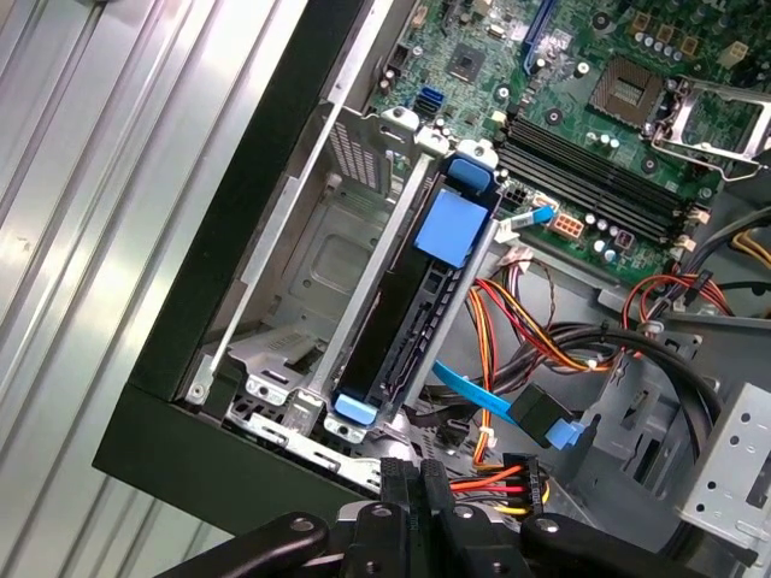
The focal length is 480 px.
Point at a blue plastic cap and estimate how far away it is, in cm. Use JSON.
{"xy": [359, 412], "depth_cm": 19.1}
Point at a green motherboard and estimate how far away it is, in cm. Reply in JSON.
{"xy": [464, 48], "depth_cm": 33.4}
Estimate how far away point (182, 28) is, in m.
0.351
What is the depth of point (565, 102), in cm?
33.6
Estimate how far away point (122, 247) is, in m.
0.354
